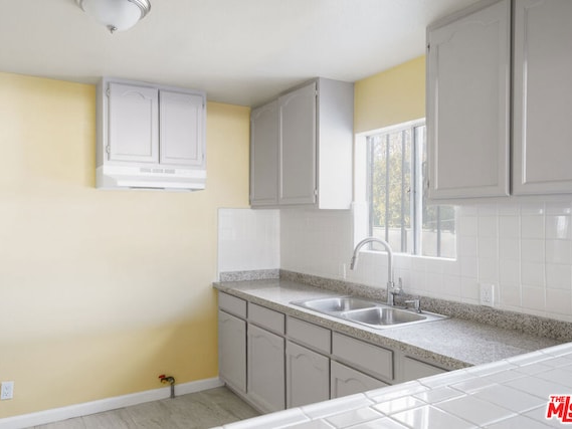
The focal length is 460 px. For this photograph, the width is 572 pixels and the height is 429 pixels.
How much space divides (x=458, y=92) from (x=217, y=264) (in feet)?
7.92

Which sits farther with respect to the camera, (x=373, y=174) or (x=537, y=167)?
(x=373, y=174)

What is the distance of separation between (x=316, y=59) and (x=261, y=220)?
1679mm

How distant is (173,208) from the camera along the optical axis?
3676mm

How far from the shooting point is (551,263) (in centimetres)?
212

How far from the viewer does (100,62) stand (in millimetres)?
2842

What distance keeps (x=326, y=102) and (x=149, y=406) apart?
2574 millimetres

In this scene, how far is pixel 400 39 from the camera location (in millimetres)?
2517

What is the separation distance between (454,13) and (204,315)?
2822mm

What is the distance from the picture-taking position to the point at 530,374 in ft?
3.48

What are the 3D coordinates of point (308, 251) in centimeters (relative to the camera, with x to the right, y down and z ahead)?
(18, 30, 380)

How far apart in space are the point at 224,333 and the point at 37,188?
1.77 m

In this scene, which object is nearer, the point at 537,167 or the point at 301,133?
the point at 537,167

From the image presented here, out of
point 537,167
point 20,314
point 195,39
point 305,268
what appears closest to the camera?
point 537,167

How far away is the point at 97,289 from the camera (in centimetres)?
336

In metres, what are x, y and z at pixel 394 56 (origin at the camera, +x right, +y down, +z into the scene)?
(0.65, -0.94, 2.78)

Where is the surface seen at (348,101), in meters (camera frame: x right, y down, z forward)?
(0.44, -0.79, 3.27)

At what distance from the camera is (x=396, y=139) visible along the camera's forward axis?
3.14m

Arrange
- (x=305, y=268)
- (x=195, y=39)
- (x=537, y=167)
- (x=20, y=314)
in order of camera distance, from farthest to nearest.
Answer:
(x=305, y=268)
(x=20, y=314)
(x=195, y=39)
(x=537, y=167)

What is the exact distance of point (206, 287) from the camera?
3.82 metres

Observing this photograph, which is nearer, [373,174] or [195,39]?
[195,39]

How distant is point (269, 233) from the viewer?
13.6 feet

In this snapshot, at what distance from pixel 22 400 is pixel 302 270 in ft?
7.27
